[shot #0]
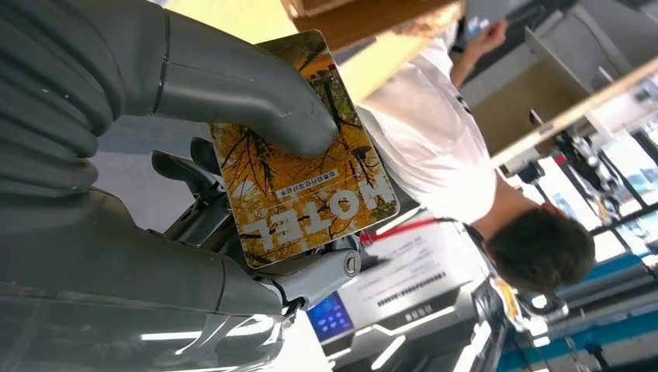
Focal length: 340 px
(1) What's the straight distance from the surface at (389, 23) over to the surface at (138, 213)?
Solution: The surface at (138, 213) lies at a distance from the surface at (389, 23) of about 219.4 cm.
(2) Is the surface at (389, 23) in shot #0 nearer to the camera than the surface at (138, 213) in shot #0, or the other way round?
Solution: Looking at the surface at (138, 213) in shot #0 and the surface at (389, 23) in shot #0, what sits nearer the lens is the surface at (389, 23) in shot #0.
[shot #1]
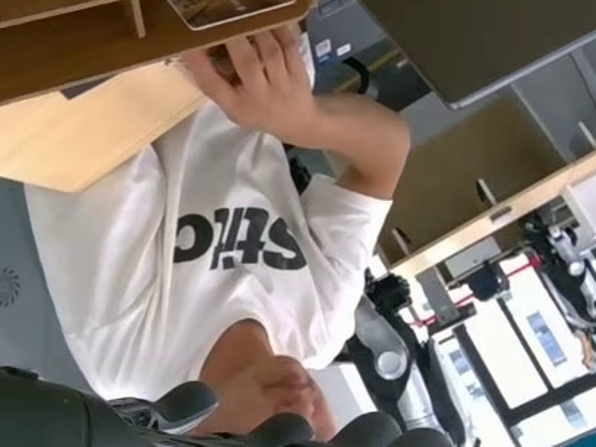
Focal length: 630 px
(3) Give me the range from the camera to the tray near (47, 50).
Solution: From where the picture was taken, the tray near (47, 50) is about 32.3 cm away.
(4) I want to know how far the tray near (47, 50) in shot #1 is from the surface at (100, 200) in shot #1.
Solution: The actual distance between the tray near (47, 50) in shot #1 and the surface at (100, 200) in shot #1 is close to 41.7 cm.
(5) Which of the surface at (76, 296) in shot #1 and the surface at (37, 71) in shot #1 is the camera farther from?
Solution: Ranking the surface at (76, 296) in shot #1 and the surface at (37, 71) in shot #1 by depth, the farther comes out as the surface at (76, 296) in shot #1.
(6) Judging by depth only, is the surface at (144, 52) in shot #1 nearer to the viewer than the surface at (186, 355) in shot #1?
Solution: yes
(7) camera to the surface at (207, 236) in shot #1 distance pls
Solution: The camera's distance to the surface at (207, 236) in shot #1 comes out to 76.7 cm.
